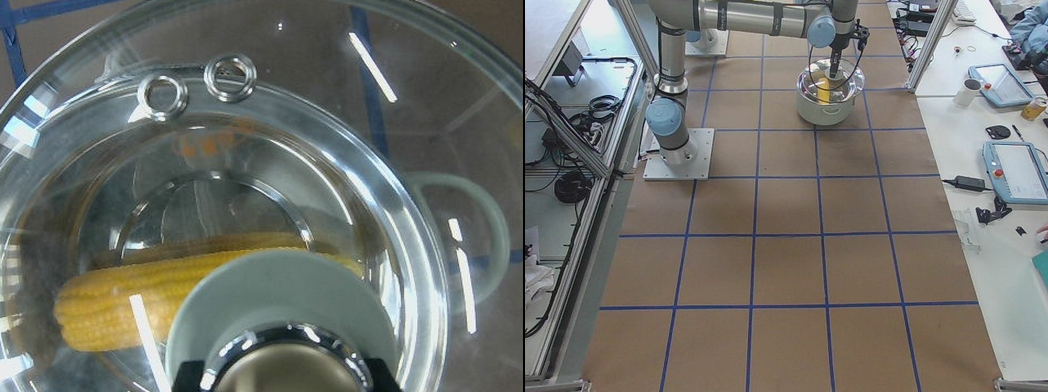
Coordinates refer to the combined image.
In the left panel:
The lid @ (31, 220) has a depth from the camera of 7.9 in.
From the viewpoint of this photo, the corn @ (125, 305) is 10.0 in away.
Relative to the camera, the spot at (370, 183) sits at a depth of 10.0 in.
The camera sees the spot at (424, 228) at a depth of 9.6 in.
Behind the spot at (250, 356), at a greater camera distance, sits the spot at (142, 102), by 2.9 in.
